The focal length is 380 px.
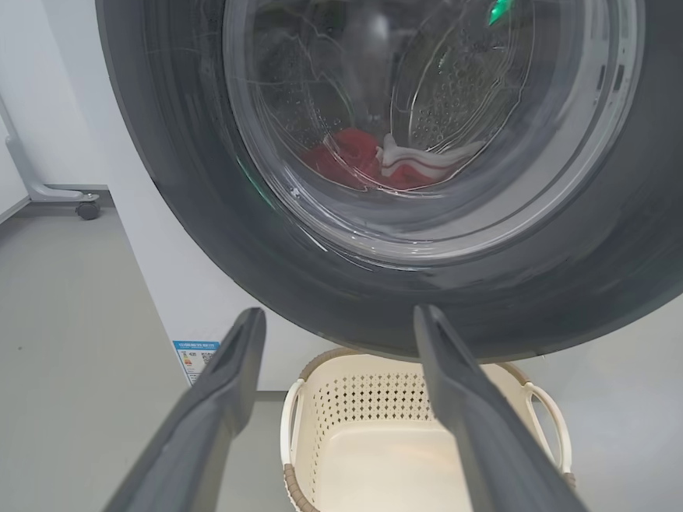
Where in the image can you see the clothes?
[364,159]

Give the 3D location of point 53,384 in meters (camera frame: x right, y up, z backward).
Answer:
(-0.374, -0.167, -0.469)

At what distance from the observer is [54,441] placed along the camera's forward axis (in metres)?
0.417

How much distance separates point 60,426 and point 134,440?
0.296ft

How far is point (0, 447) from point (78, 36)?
0.442 m

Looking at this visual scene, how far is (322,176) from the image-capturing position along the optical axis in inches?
14.92

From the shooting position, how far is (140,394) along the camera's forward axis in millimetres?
486

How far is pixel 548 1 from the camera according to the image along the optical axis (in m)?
0.298

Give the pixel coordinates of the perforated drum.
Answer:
(450,95)

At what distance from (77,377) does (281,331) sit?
0.970 ft

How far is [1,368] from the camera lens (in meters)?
0.472

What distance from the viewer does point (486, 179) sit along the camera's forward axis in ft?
1.190

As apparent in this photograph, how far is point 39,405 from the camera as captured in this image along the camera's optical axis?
0.445 meters

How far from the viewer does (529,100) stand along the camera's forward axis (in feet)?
1.131

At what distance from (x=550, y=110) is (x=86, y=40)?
378 mm

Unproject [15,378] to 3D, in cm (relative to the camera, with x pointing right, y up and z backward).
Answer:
(-42.3, -15.9, -46.6)
